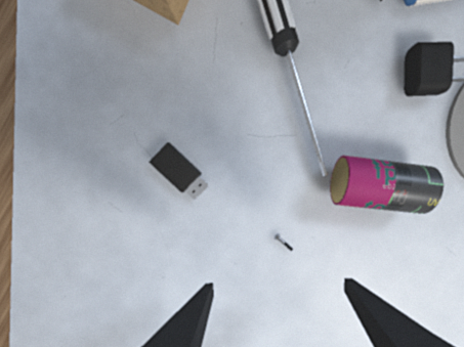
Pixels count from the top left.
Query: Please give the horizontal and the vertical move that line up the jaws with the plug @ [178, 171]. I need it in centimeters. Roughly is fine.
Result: 6 cm left, 5 cm up.
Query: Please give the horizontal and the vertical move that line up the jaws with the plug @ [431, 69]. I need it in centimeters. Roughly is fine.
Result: 10 cm right, 12 cm up.
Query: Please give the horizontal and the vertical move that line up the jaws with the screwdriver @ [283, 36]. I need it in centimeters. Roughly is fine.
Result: 1 cm right, 13 cm up.
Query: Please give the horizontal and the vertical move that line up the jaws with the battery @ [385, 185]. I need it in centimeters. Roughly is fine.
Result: 7 cm right, 5 cm up.
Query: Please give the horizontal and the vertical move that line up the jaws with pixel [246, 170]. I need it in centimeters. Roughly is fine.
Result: 2 cm left, 5 cm up.
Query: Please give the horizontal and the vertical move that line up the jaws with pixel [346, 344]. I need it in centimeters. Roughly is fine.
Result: 6 cm right, 9 cm down.
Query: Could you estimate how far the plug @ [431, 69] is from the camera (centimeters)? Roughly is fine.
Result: ~16 cm.
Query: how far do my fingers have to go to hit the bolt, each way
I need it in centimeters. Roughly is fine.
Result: 1 cm right, 0 cm up, 5 cm forward.
